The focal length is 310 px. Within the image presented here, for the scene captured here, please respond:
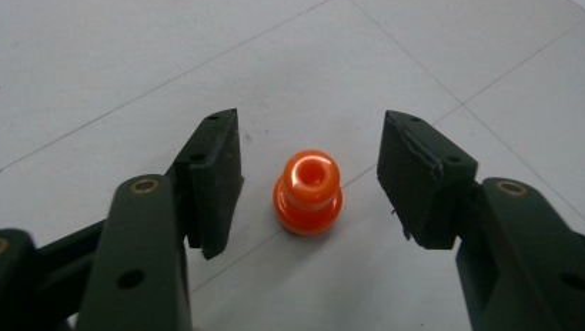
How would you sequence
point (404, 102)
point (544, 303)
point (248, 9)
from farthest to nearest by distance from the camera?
point (248, 9) → point (404, 102) → point (544, 303)

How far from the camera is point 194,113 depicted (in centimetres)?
14.3

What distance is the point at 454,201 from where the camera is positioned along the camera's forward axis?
0.078 metres

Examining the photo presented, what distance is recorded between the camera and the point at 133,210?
0.219 ft

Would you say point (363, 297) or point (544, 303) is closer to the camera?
point (544, 303)

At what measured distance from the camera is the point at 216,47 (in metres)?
0.159

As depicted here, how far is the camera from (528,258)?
0.055m

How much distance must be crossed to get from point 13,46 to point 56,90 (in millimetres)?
42

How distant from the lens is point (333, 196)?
0.362 feet

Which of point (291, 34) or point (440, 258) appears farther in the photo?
point (291, 34)

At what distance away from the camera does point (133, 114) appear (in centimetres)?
14.3

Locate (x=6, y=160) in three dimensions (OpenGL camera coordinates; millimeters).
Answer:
(-126, 2, -134)

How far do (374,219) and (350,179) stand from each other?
0.019 meters

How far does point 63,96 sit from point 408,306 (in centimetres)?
17.9

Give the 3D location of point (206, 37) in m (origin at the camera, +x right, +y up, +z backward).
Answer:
(-0.045, 0.067, -0.161)

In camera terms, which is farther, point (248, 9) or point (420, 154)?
point (248, 9)

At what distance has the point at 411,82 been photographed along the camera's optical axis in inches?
5.96

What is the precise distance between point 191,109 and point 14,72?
95 mm

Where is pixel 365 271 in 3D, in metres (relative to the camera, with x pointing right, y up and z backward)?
(0.028, -0.040, -0.117)

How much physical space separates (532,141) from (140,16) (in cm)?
20.7

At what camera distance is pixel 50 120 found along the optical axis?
142 mm

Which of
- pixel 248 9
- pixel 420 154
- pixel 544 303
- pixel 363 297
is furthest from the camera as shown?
pixel 248 9

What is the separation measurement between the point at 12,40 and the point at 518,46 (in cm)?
26.6
